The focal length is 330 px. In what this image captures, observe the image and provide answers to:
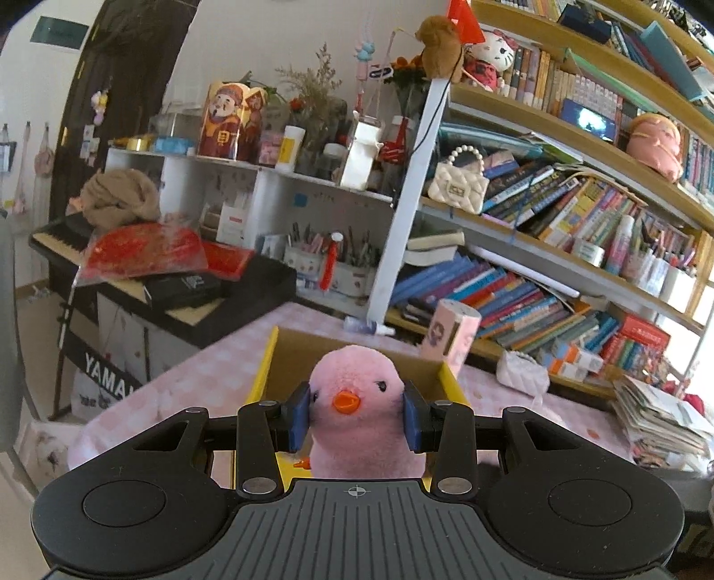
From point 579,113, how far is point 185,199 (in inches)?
48.64

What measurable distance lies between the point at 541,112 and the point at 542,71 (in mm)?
171

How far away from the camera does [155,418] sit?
338mm

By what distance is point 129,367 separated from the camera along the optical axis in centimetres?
109.6

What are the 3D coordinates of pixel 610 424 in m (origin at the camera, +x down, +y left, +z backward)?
(0.289, -0.619, -0.610)

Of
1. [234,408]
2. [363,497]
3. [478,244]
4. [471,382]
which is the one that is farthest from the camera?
[478,244]

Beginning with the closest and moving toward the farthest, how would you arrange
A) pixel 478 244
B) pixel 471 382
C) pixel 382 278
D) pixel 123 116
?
pixel 471 382
pixel 382 278
pixel 478 244
pixel 123 116

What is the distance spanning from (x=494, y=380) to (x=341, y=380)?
669 millimetres

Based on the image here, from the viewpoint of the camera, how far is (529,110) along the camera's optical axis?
0.57 m

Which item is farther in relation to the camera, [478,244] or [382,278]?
[478,244]

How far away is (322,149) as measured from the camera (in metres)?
0.83

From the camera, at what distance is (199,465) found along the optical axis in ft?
0.23

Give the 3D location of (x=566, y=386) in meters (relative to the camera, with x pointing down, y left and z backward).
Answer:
(0.200, -0.528, -0.714)

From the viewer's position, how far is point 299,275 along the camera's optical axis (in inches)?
36.11

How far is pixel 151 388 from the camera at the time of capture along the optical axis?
1.244ft

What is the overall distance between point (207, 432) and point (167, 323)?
0.57 meters

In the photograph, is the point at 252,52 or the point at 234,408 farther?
the point at 252,52

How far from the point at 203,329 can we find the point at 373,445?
0.52 metres

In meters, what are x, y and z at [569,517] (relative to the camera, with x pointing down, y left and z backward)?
(0.039, -0.039, -0.044)

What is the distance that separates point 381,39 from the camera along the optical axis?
76.8cm

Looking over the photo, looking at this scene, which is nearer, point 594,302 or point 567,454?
point 567,454

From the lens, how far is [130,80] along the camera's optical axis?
107.7cm

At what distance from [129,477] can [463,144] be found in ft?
2.64
